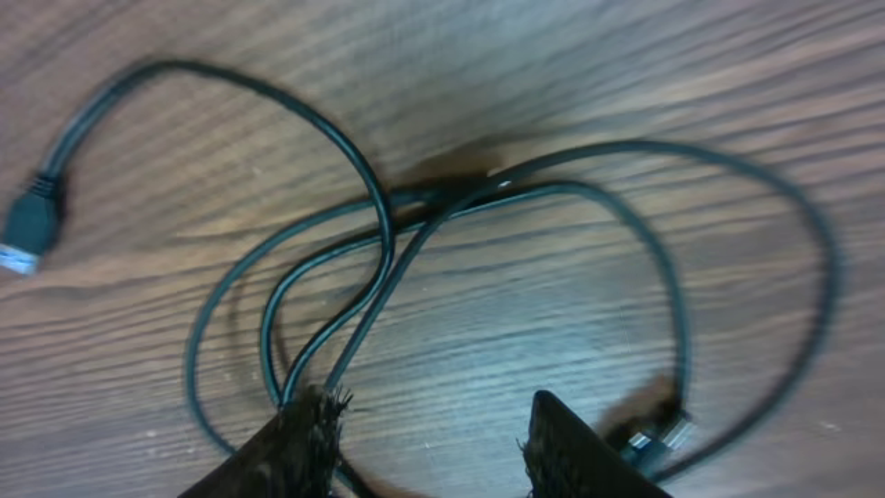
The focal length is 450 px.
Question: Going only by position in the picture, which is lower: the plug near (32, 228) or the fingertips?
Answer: the fingertips

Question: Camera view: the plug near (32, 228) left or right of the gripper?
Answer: left

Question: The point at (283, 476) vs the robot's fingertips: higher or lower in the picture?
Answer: lower

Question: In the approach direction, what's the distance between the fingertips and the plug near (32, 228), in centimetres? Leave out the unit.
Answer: 9.1

